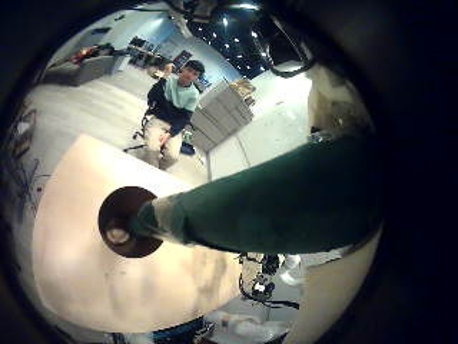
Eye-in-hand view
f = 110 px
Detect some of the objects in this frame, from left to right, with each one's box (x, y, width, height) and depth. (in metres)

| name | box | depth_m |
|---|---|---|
| dark brown round coaster | [97, 186, 65, 72] | 0.178 |
| grey cabinet | [190, 80, 63, 72] | 1.629 |

